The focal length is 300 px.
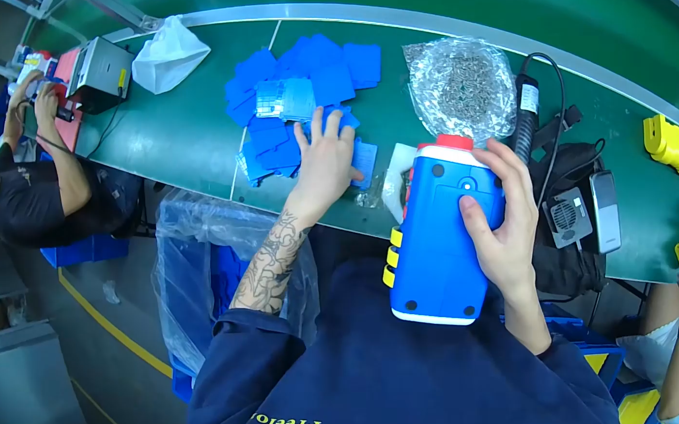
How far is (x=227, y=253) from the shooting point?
1.022m

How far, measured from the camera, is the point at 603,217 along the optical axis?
318 millimetres

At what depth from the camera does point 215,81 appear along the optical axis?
1.621 ft

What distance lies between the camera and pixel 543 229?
378 mm

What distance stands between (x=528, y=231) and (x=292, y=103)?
37.4cm

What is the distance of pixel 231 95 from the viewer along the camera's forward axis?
1.583 ft

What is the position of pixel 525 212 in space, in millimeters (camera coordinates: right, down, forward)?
(165, 2, 231)

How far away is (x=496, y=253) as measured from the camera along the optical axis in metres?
0.239

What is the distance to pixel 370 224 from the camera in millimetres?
444

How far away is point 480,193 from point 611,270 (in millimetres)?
359

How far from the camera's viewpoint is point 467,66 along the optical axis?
1.304 ft

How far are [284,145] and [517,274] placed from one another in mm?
372

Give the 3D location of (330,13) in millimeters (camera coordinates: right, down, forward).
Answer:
(-29, -360, 459)

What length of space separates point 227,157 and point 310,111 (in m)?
0.169

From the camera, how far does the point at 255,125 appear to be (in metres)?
0.460

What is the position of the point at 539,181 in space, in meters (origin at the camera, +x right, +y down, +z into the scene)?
(0.307, -0.045, 0.386)

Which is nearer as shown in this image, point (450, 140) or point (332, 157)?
point (450, 140)

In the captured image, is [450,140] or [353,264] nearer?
[450,140]

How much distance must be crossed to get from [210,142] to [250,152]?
92mm

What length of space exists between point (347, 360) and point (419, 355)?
7.6cm

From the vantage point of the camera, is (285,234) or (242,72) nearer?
(285,234)
